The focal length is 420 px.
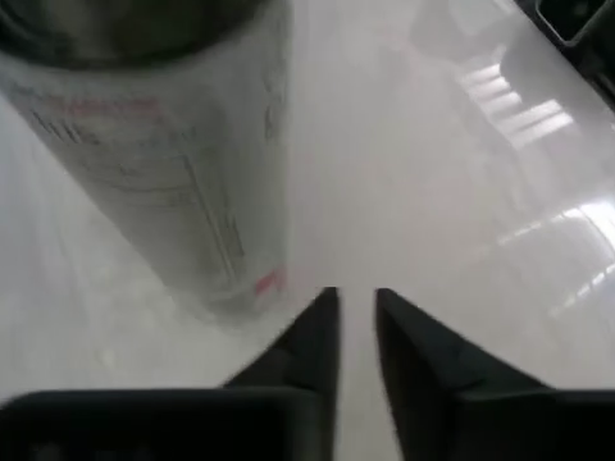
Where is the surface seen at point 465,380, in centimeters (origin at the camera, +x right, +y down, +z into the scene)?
(2.3, 2.2, 6.0)

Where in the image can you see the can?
(149,153)

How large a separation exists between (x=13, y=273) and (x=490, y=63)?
33.3 cm

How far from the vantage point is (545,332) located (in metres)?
0.236

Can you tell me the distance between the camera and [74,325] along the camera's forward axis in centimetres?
20.2

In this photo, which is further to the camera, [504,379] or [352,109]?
[352,109]

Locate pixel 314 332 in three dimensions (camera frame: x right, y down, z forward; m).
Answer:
(0.001, 0.019, 0.078)

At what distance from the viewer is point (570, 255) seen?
0.841ft

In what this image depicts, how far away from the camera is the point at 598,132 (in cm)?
28.8

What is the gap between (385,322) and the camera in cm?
9.0

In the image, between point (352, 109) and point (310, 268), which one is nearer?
point (310, 268)

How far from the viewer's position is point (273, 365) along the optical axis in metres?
0.065

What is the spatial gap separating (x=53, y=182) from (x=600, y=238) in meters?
0.335

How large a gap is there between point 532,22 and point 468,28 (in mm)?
58

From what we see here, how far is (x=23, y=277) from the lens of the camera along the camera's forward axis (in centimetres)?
20.9

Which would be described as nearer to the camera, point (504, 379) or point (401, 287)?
point (504, 379)

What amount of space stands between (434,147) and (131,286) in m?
0.202

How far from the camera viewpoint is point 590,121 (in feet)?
0.956
